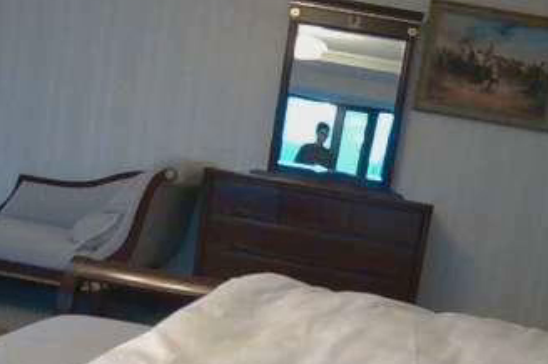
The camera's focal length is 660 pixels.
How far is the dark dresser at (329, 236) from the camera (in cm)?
335.0
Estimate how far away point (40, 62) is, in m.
3.738
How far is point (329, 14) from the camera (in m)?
3.618
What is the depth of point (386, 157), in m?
3.723
